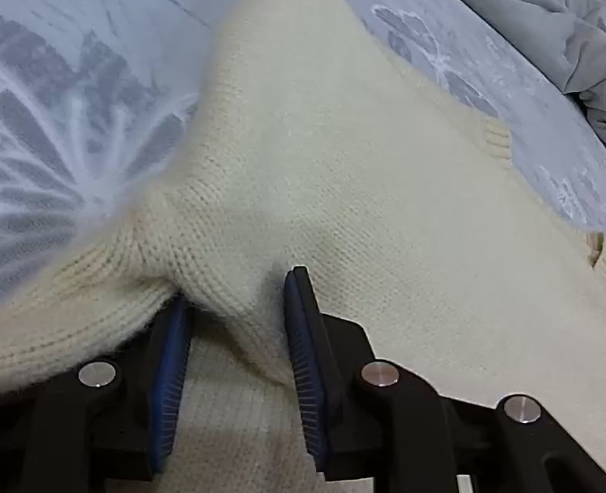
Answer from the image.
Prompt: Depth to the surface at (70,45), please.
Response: approx. 5.3 inches

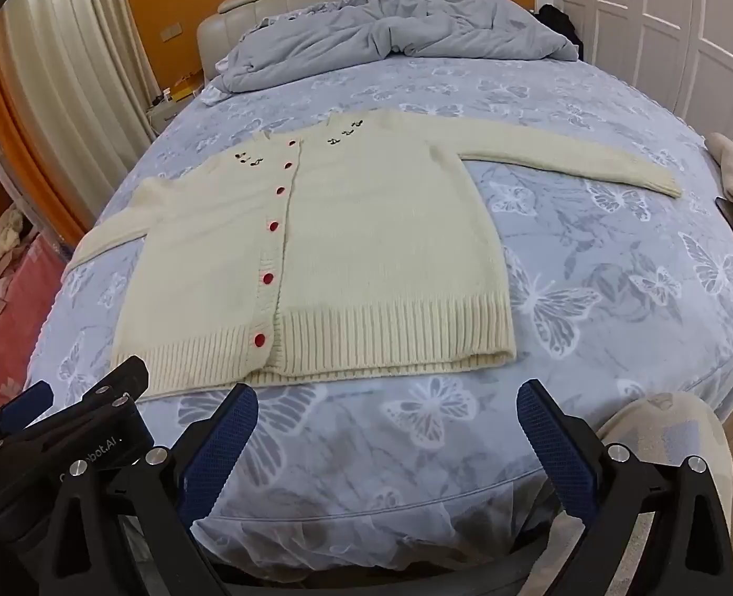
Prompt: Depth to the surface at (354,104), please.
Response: approx. 25.6 inches

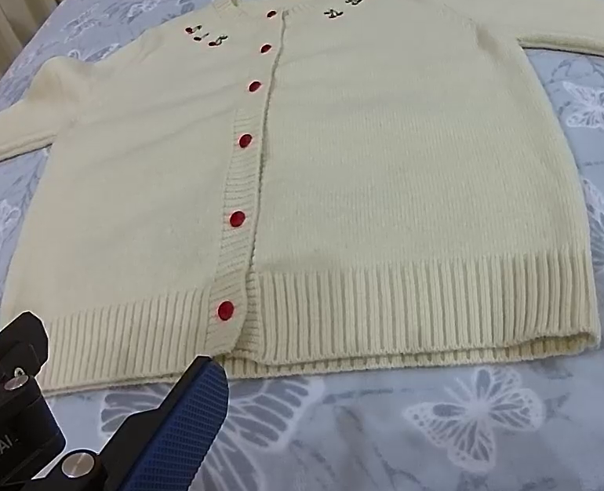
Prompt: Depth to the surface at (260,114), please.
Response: approx. 16.5 inches

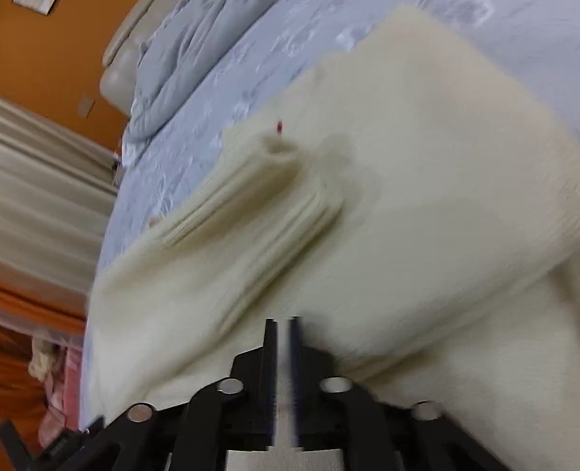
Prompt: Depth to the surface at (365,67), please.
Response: approx. 6.4 inches

